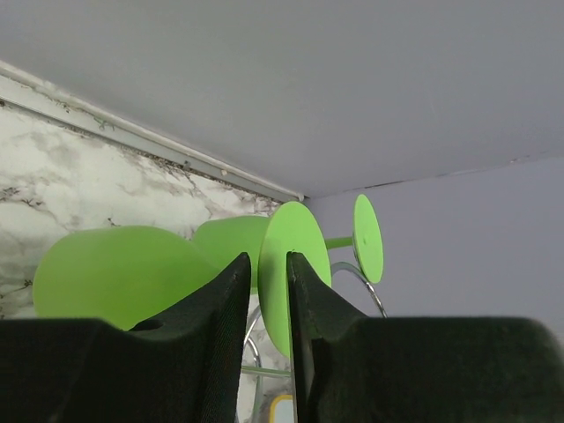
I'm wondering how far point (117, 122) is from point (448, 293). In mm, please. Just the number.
608
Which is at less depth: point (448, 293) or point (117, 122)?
point (117, 122)
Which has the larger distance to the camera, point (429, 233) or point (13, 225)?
point (429, 233)
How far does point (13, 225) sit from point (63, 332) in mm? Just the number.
309
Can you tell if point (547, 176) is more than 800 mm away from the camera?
nope
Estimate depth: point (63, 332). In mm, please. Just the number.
32
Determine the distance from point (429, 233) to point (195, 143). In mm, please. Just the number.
471
